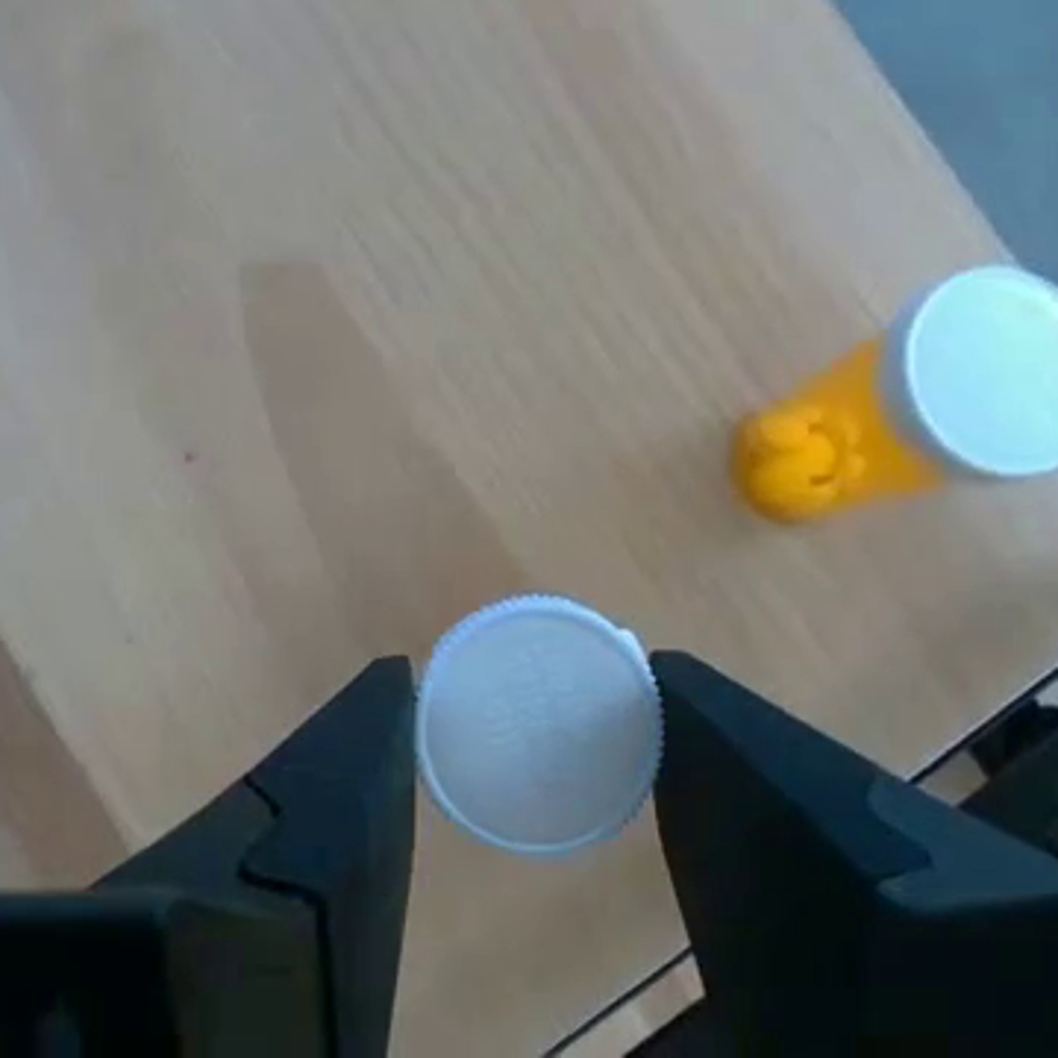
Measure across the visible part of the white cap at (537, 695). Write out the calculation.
Real size ~ 2.6 cm
Edge pixels: (537, 598), (537, 856)
Size in pixels = 856 - 598 = 258 px
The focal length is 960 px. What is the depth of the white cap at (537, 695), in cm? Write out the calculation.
Depth = focal length * real size / size in pixels = 960 * 2.6 / 258 = 9.7 cm
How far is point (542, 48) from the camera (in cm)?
18.3
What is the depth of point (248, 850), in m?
0.063
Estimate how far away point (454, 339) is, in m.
0.174
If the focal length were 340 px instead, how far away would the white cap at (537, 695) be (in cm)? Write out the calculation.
Depth = focal length * real size / size in pixels = 340 * 2.6 / 258 = 3.4 cm
